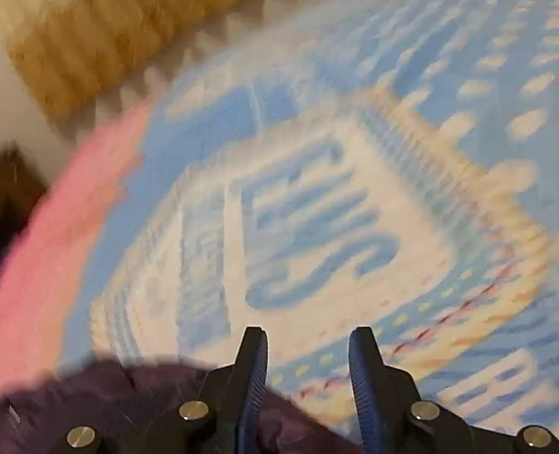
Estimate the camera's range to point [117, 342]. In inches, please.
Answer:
I'd estimate 10.6 in.
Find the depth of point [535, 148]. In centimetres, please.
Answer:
19.2 cm from the camera.
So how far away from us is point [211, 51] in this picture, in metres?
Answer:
It's 1.767 m away.
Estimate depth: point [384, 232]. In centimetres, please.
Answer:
Point [384, 232] sits about 21.6 cm away.
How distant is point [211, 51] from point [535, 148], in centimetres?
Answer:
Around 185.6 cm.
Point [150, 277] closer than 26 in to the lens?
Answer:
Yep.
